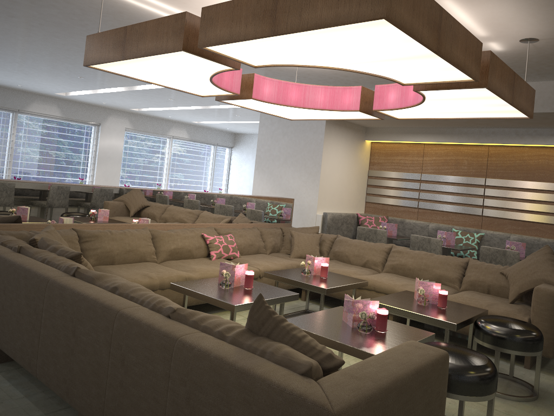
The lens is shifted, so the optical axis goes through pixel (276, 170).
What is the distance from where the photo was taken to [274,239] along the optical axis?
5421mm

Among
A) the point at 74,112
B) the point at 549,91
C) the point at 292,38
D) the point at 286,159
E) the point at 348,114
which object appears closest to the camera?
the point at 292,38

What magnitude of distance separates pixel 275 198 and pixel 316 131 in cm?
133

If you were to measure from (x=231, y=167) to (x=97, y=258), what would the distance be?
414 inches

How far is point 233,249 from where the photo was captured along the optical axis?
4774 millimetres

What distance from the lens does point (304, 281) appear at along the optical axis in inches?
154

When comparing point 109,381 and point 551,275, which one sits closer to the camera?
point 109,381

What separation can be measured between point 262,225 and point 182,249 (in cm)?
154

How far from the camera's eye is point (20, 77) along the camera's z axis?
7985 millimetres

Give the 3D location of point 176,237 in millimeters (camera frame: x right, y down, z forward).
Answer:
(-920, 615, 4385)

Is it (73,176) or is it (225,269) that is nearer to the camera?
(225,269)

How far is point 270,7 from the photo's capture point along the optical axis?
2306mm

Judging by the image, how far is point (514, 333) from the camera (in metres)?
3.00

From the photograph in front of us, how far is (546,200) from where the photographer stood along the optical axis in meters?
5.90

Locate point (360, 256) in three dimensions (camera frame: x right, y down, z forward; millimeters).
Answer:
(880, 912, 5067)

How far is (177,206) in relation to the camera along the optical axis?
476cm

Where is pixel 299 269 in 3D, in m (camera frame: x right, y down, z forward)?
(0.21, 0.92, 4.46)

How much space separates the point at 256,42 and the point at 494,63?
1.52 m

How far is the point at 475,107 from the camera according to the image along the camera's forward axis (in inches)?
141

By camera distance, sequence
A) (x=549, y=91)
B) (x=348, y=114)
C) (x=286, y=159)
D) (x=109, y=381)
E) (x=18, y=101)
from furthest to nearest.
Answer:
(x=18, y=101)
(x=286, y=159)
(x=549, y=91)
(x=348, y=114)
(x=109, y=381)

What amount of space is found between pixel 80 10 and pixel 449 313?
383 centimetres

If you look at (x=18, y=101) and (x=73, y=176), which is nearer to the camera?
(x=18, y=101)

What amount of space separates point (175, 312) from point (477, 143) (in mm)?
5478
